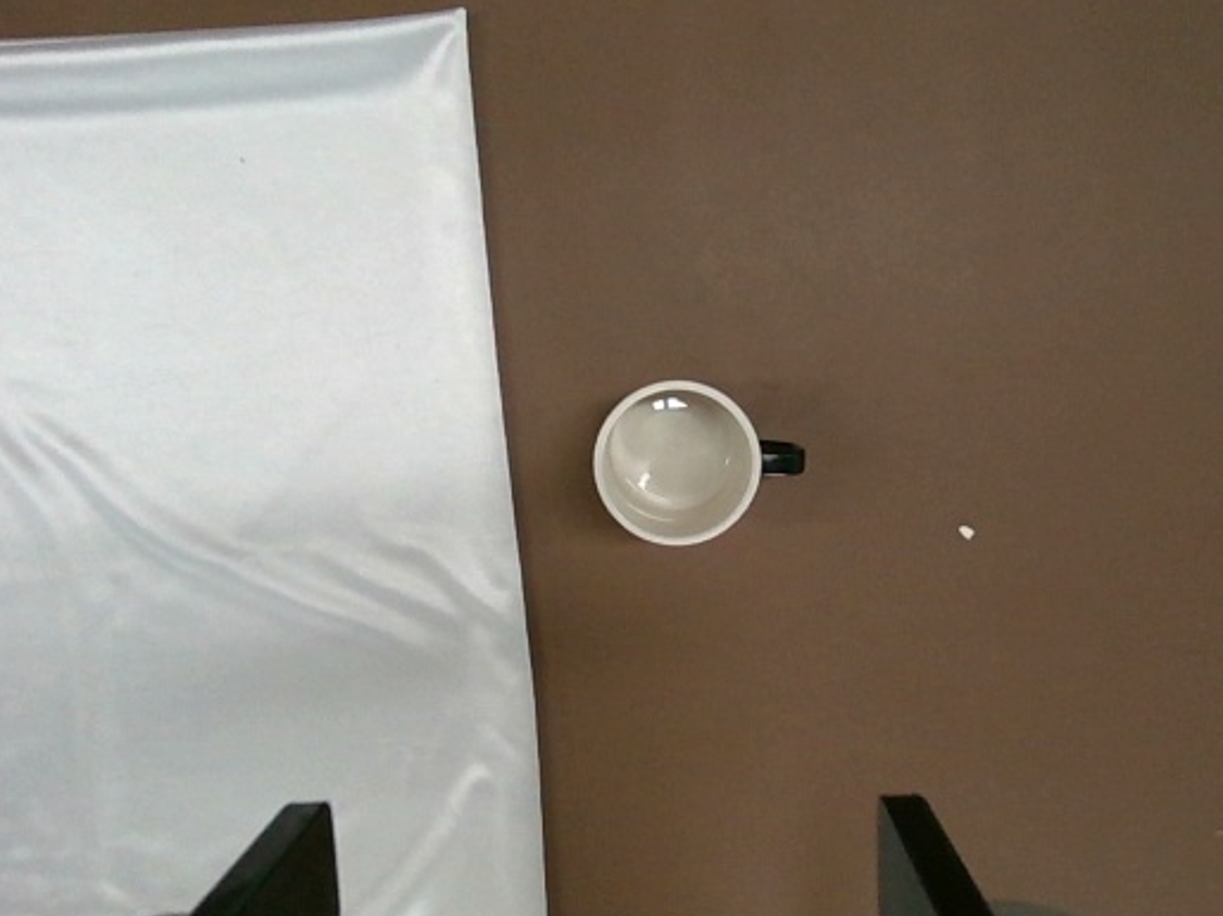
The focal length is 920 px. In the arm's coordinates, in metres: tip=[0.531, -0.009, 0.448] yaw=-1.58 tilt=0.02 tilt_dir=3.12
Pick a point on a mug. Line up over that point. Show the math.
Mug: at (681, 460)
Where the gripper would land: (646, 480)
Error right in the image ≈ 0.023 m
Error up in the image ≈ 0.012 m
Image right, in the arm's axes = (cos(yaw), sin(yaw)) = (cos(-1.58), sin(-1.58)) = (-0.009, -1.000)
Image up, in the arm's axes = (-sin(yaw), cos(yaw)) = (1.000, -0.009)
Move = error right × image right + error up × image up = 0.023 × (-0.009, -1.000) + 0.012 × (1.000, -0.009) = (0.012, -0.023) m
Target = tip + move = (0.531, -0.009) + (0.012, -0.023) = (0.543, -0.032) m
Length of the move = √(0.012² + (-0.023)²) = 0.026 m
Lined up before the move (within 0.02 m)? 0.026 ≥ 0.02, so no
